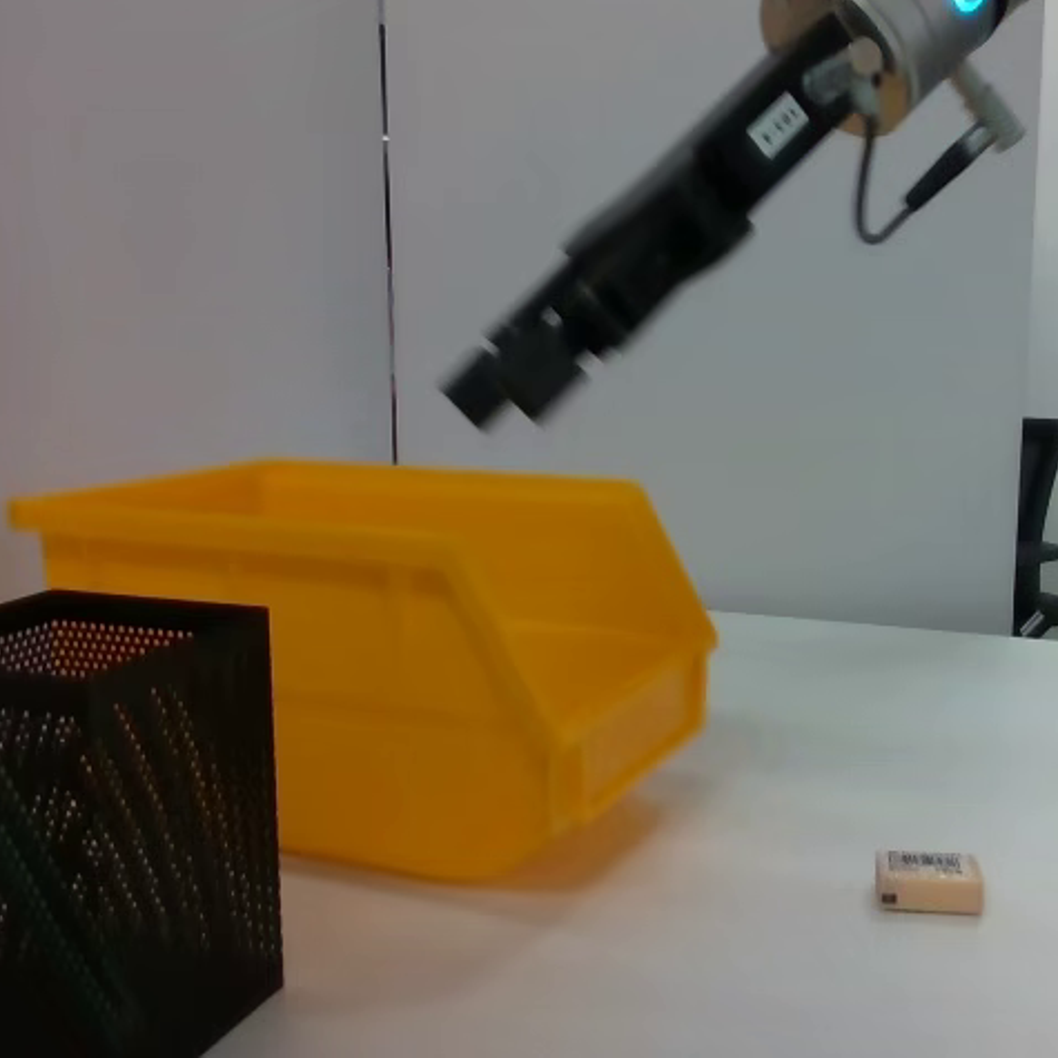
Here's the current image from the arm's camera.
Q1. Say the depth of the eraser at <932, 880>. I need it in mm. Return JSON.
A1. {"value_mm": 433}

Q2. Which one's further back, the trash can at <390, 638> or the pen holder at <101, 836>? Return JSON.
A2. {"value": "trash can"}

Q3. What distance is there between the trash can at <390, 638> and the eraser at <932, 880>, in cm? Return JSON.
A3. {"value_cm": 18.8}

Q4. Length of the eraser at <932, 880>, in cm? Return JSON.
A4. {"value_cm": 3.3}

